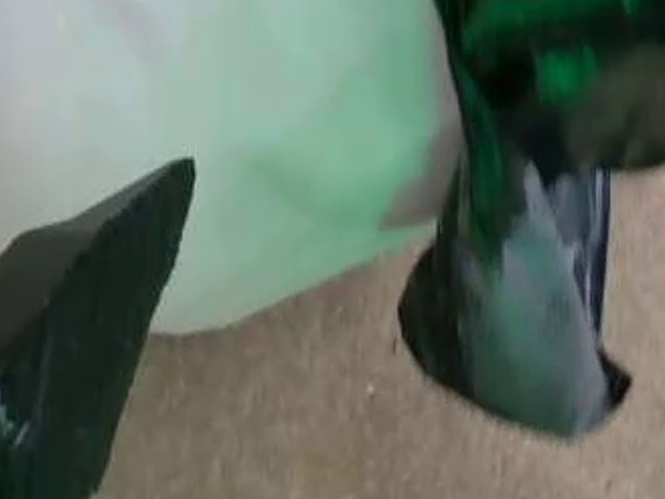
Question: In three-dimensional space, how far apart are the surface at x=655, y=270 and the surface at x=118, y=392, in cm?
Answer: 51.9cm

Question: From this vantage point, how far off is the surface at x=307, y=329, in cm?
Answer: 34.5cm

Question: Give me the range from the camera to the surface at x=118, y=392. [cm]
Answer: 10.3cm

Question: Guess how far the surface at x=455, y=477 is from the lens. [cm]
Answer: 37.6cm

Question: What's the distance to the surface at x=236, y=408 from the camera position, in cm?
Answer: 31.9cm

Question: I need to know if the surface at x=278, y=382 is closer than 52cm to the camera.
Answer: yes

